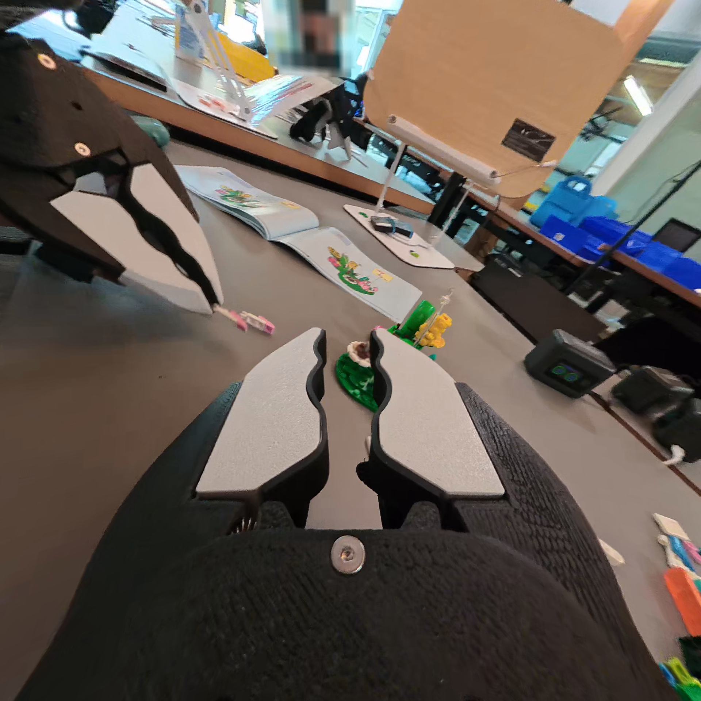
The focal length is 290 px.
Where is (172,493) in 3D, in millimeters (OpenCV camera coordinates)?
(-38, 31, 63)

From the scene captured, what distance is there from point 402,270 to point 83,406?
0.426 metres

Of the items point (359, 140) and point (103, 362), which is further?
point (359, 140)

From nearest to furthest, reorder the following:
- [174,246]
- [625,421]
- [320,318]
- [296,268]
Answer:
[174,246]
[320,318]
[296,268]
[625,421]

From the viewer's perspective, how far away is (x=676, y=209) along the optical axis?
2.672 meters

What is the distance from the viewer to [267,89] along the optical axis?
66.3 centimetres

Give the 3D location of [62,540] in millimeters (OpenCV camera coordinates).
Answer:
(-112, 74, 114)

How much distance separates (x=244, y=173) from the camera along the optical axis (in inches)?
20.24

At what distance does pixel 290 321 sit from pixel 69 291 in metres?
0.152

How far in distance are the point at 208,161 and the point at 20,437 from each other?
1.668 feet

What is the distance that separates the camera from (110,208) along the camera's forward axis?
0.529ft

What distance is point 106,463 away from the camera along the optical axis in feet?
0.451

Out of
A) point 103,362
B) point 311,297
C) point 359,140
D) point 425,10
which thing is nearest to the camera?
point 103,362

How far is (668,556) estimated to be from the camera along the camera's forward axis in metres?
0.237

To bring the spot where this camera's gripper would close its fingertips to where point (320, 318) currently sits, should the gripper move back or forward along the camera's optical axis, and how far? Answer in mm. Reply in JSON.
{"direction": "forward", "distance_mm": 146}

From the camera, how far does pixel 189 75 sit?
0.767 metres

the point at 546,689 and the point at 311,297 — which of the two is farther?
the point at 311,297

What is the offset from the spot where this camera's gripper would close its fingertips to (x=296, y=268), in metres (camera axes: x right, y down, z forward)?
(-0.062, -0.087, 0.199)

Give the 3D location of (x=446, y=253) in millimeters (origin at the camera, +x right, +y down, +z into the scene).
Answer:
(219, -220, 670)

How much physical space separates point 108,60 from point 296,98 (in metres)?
0.306

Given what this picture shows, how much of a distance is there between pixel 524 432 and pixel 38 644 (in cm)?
33.3

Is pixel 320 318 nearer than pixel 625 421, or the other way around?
pixel 320 318

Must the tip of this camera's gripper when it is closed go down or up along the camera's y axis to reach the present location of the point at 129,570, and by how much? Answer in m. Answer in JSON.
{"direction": "down", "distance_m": 0.046}

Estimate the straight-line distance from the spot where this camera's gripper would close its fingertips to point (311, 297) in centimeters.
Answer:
17.9

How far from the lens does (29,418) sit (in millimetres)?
138

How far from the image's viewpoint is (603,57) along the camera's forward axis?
420 mm

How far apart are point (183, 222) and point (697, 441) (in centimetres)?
60.1
